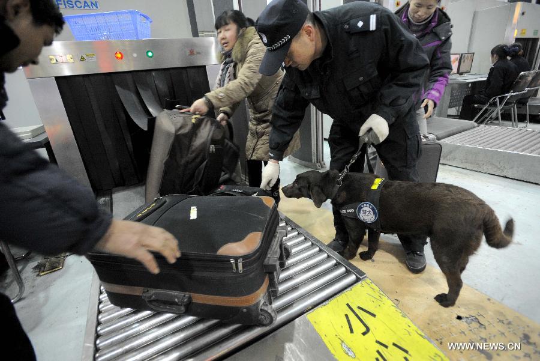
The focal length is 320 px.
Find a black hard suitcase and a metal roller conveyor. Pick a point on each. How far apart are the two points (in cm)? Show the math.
Black hard suitcase: pixel (206, 259), depth ≈ 90.5 cm
Metal roller conveyor: pixel (224, 339), depth ≈ 98.8 cm
Difference in the image plane ≈ 27.1 cm
Depth difference = 98.8 - 90.5 = 8.3 cm
Straight-line distance = √(difference in the image plane² + depth difference²) = √(27.1² + 8.3²) = 28.3 cm
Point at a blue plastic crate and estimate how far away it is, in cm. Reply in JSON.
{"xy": [110, 25], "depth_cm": 200.5}
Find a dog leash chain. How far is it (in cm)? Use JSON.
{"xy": [347, 167], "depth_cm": 146.4}
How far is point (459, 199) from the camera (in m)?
1.197
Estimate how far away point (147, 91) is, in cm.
205.5
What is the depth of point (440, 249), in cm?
122.5
